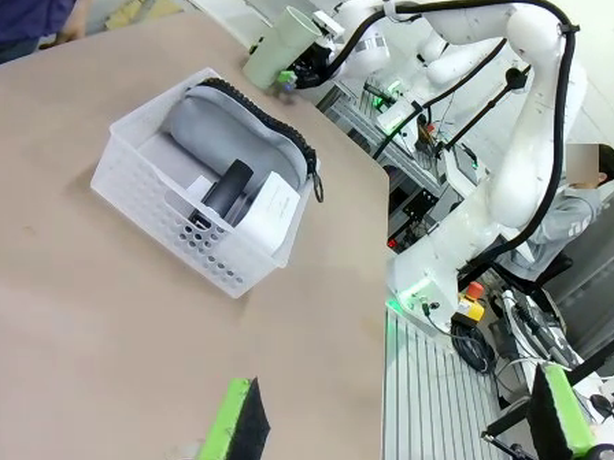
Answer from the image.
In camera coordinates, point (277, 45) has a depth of 0.93 metres.
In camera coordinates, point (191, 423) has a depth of 0.37 metres.
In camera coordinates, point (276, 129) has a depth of 0.62 metres.
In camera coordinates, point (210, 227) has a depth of 0.47 metres.
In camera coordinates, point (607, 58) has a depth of 2.90 metres.
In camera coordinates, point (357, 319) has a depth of 0.64 metres.
